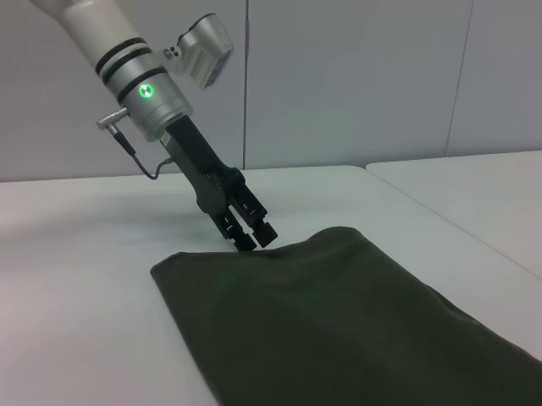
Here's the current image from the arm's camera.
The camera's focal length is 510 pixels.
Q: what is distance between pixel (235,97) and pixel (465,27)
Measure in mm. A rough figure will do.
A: 431
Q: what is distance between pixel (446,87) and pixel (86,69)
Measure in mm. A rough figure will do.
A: 618
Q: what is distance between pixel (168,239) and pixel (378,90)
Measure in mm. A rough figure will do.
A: 493
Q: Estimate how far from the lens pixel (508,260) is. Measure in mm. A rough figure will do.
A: 587
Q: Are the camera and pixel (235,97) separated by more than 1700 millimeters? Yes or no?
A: no
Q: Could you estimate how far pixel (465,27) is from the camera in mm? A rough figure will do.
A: 909
